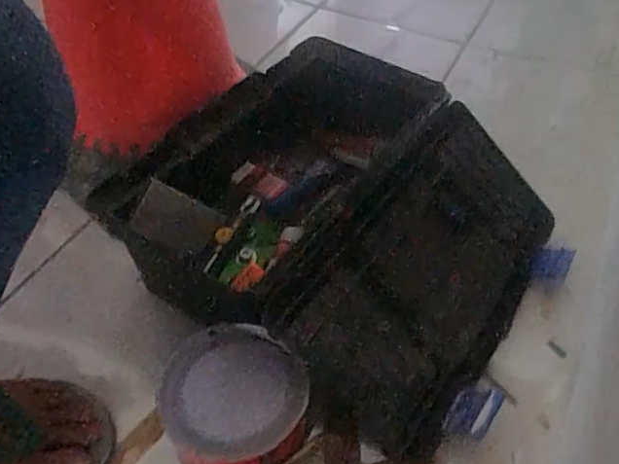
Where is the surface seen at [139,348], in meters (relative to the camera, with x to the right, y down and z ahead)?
(-0.182, 0.126, 0.621)

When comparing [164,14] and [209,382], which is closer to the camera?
[209,382]

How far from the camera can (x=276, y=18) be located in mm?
1181

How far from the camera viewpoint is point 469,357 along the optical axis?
576mm

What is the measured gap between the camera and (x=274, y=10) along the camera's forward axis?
3.846ft

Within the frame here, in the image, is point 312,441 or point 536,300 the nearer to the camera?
point 312,441

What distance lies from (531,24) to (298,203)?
2.789 feet

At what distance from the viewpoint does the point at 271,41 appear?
3.999ft

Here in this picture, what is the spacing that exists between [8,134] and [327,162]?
0.424 meters

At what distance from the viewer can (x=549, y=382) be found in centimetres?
59.0

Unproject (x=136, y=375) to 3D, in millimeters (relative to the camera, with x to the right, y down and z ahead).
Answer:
(-178, 149, 597)

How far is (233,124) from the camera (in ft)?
2.274

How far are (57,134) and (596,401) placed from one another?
549 millimetres

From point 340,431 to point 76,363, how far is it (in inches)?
11.25

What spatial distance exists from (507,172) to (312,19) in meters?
0.613

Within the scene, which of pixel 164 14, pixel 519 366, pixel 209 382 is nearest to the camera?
pixel 209 382

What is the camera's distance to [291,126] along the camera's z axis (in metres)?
0.713

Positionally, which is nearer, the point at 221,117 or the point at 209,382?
the point at 209,382

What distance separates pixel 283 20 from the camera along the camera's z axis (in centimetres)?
117.6

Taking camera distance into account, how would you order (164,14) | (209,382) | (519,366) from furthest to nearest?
(164,14) → (519,366) → (209,382)

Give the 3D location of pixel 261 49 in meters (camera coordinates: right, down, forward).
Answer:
(-0.103, -0.394, 1.236)

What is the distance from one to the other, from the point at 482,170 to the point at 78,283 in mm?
489

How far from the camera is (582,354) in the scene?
603 mm
